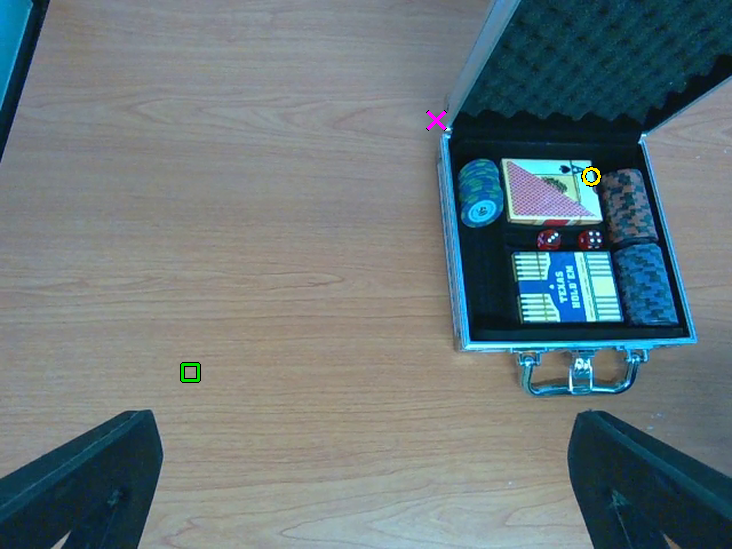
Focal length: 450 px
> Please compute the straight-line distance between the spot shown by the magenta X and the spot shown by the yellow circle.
0.164 m.
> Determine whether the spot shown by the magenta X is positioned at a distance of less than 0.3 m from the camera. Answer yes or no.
No.
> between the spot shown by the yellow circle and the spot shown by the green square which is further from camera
The spot shown by the yellow circle.
